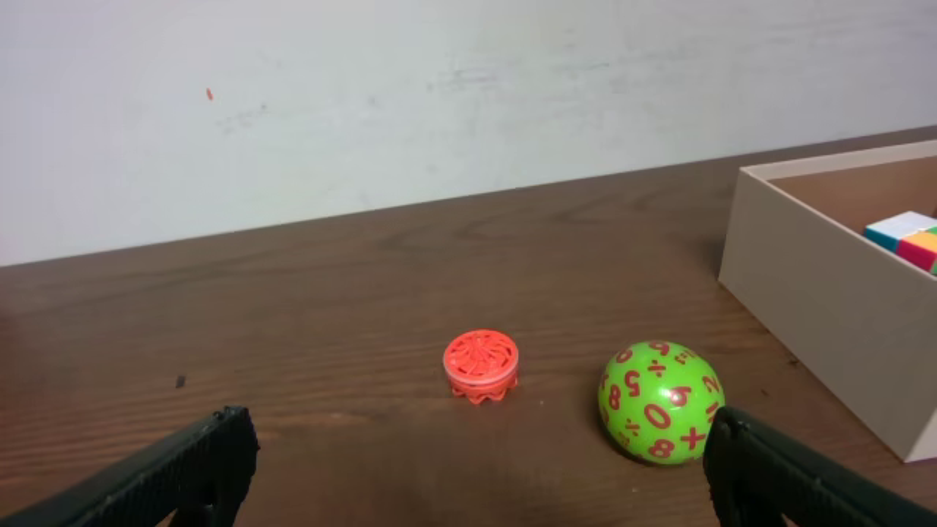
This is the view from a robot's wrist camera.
1. If the robot picked up the orange disc, would it need to carry it left or right to reach the ball?
right
2. Is the orange disc narrow enough for the jaws at an opening of 20 millimetres? Answer yes or no.
No
